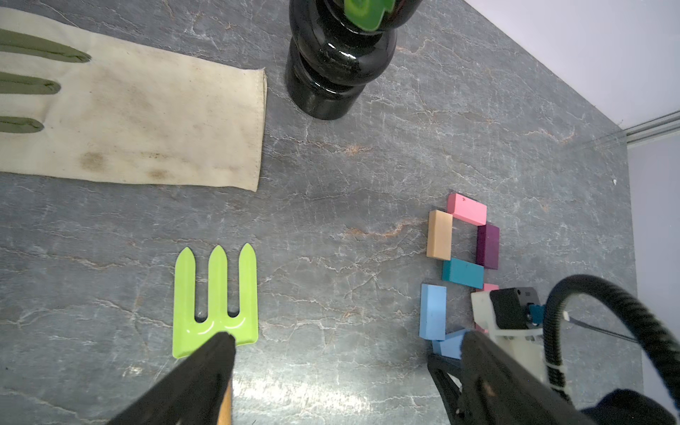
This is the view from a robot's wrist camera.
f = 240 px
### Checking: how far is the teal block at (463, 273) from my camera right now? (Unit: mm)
Roughly 322 mm from the viewpoint.

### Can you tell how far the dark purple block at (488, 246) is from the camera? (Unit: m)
0.346 m from the camera.

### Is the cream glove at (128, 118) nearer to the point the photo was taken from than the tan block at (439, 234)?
Yes

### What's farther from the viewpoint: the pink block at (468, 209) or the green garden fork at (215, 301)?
The farther one is the pink block.

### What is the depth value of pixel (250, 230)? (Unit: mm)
Estimated at 246 mm.

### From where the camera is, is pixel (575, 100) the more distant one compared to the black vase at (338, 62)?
Yes

